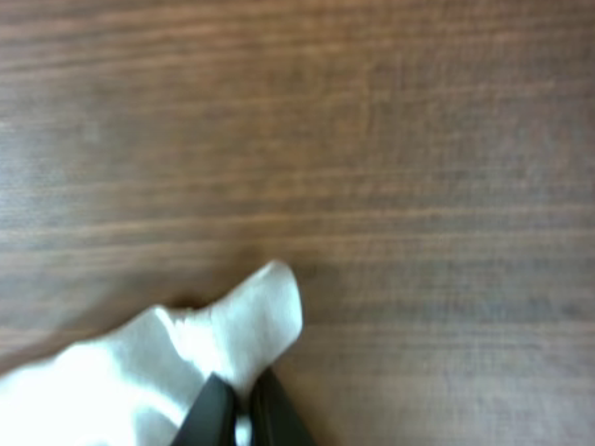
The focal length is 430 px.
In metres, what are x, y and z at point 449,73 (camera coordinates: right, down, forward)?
(0.030, -0.030, 0.091)

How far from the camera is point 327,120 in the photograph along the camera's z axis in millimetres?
92

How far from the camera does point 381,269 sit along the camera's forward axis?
0.328ft

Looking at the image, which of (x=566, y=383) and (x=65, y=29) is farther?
(x=566, y=383)

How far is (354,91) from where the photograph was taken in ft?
0.297

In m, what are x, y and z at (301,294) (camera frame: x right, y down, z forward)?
(0.001, 0.017, 0.101)

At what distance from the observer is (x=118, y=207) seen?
0.094 meters

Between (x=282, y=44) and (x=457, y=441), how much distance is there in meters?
0.104

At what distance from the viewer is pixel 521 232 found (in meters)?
0.099

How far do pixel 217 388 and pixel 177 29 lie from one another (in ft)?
0.234

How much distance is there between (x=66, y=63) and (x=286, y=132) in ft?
0.161

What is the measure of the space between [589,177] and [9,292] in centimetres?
13.4

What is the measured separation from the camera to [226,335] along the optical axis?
96mm

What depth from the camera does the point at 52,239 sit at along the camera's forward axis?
0.094 metres

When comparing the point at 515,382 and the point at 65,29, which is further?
the point at 515,382

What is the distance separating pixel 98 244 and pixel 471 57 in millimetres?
90

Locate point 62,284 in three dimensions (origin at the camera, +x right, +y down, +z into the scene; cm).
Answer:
(-5.6, 1.5, 9.7)

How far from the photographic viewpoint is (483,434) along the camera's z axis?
111 millimetres

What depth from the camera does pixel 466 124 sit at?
9.3 cm
